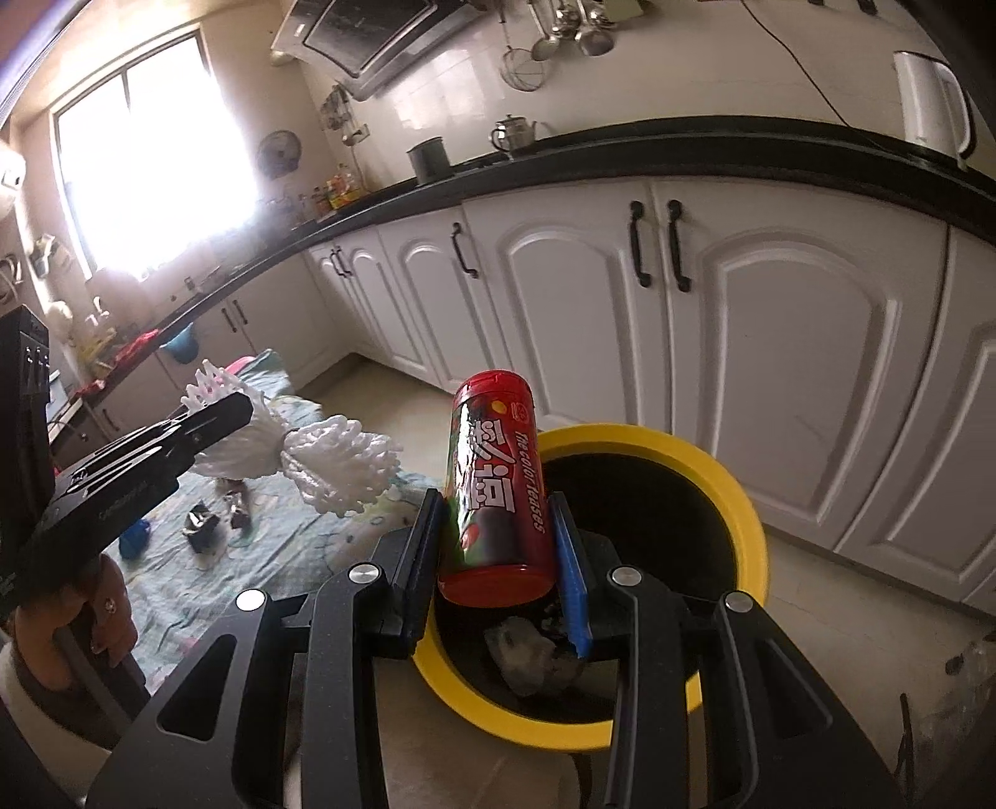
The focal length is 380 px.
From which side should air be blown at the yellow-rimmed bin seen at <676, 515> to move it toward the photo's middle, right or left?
right

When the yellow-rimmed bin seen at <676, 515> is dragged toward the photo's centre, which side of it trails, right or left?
right

